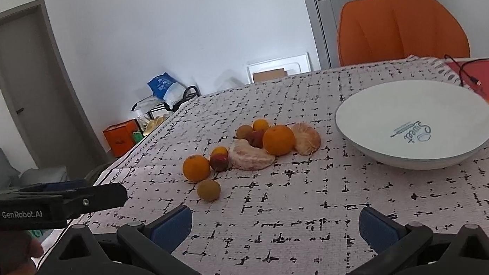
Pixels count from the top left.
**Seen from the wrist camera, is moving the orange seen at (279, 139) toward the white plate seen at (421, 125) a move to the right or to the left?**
right

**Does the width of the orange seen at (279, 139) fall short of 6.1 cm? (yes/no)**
yes

